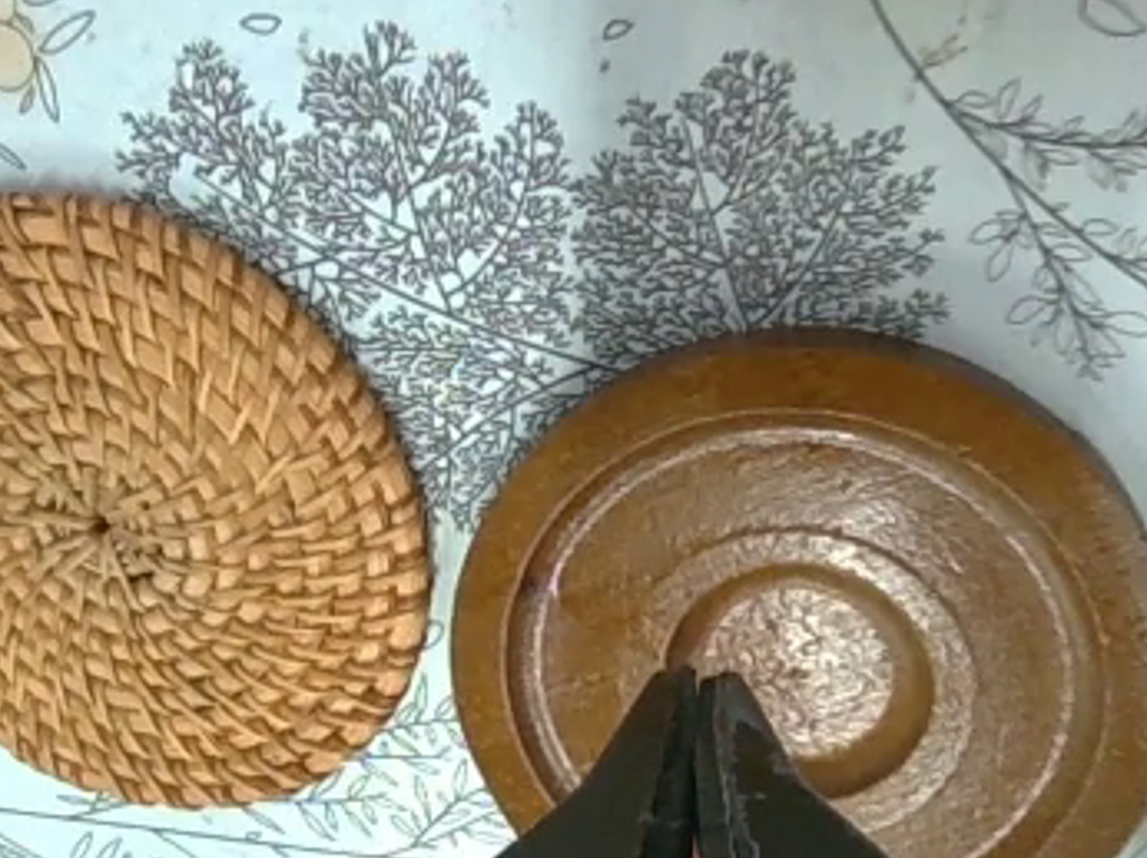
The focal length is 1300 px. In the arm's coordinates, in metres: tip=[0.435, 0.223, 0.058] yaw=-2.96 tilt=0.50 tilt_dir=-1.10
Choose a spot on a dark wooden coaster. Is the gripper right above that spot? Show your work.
Dark wooden coaster: at (843, 521)
Going straight down, the gripper lands at: (749, 551)
Offset right in the image ~ 0.014 m
Offset up in the image ~ 0.006 m
Image right, in the arm's axes = (cos(yaw), sin(yaw)) = (cos(-2.96), sin(-2.96)) = (-0.984, -0.181)
Image up, in the arm's axes = (-sin(yaw), cos(yaw)) = (0.181, -0.984)
Move = offset right * image right + offset up * image up = 0.014 * (-0.984, -0.181) + 0.006 * (0.181, -0.984) = (-0.013, -0.008) m
New position = tip + move = (0.435, 0.223) + (-0.013, -0.008) = (0.422, 0.215) m
Distance to move = sqrt((-0.013)**2 + (-0.008)**2) = 0.015 m
Lined up (within 0.02 m)? 0.015 < 0.02, so yes
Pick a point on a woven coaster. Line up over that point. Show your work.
Woven coaster: at (120, 505)
Going straight down, the gripper lands at: (749, 551)
Offset right in the image ~ -0.100 m
Offset up in the image ~ 0.001 m
Image right, in the arm's axes = (cos(yaw), sin(yaw)) = (cos(-2.96), sin(-2.96)) = (-0.984, -0.181)
Image up, in the arm's axes = (-sin(yaw), cos(yaw)) = (0.181, -0.984)
Move = offset right * image right + offset up * image up = -0.100 * (-0.984, -0.181) + 0.001 * (0.181, -0.984) = (0.099, 0.017) m
New position = tip + move = (0.435, 0.223) + (0.099, 0.017) = (0.534, 0.240) m
Distance to move = sqrt(0.099**2 + 0.017**2) = 0.100 m
Already lined up (within 0.02 m)? 0.100 >= 0.02, so no
